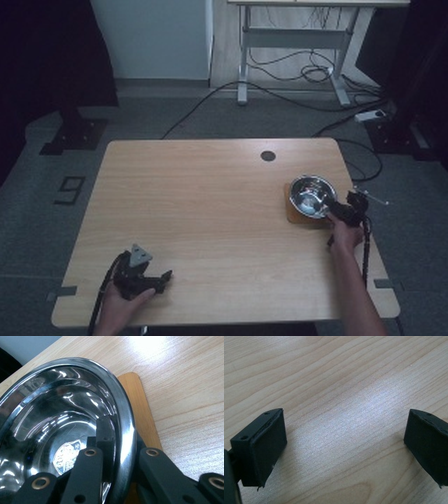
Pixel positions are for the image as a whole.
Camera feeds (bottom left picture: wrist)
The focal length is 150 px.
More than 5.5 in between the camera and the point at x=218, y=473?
no
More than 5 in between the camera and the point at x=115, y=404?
no
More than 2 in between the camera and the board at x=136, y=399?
yes
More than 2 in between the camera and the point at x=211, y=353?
yes
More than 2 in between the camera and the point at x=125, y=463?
yes
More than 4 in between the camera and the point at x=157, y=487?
no
